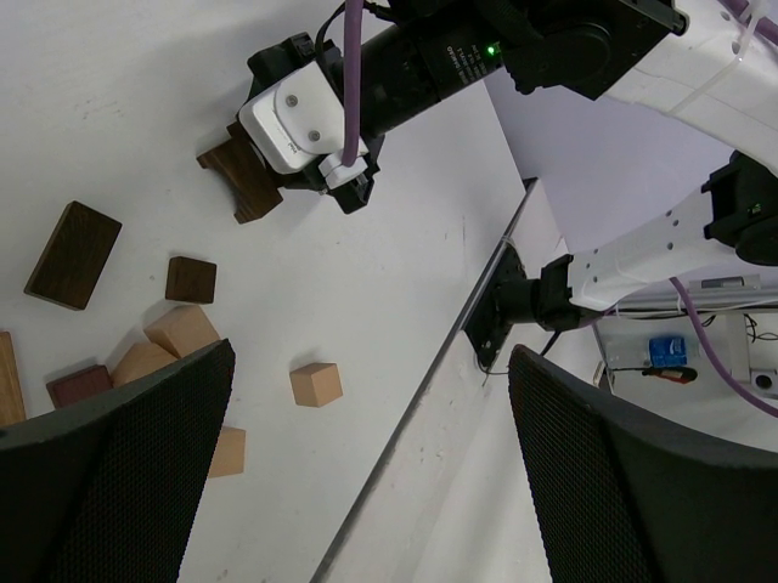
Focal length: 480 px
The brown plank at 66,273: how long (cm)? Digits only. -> 6
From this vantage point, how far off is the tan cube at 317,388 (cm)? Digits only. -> 39
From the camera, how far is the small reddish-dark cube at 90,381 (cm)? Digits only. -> 28
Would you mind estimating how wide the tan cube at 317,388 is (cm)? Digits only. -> 4
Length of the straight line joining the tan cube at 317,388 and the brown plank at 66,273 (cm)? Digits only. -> 20
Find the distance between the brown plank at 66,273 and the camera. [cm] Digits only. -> 27
